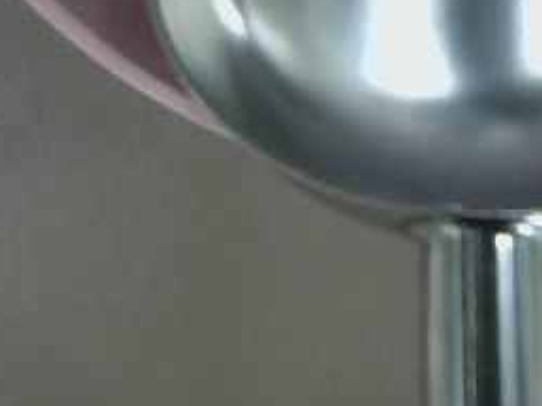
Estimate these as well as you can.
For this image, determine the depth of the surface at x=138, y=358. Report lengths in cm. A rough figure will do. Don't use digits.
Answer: Thirty-one centimetres
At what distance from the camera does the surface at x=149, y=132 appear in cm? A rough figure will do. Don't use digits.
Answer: Twenty-seven centimetres
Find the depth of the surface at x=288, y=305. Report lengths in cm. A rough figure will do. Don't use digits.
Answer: Twenty-nine centimetres
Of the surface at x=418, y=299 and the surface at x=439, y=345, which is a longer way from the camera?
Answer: The surface at x=418, y=299
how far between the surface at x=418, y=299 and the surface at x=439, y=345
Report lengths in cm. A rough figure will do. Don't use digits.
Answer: Seventeen centimetres
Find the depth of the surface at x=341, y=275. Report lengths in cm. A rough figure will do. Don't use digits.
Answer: Twenty-nine centimetres
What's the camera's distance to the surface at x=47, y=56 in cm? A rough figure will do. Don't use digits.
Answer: Twenty-seven centimetres
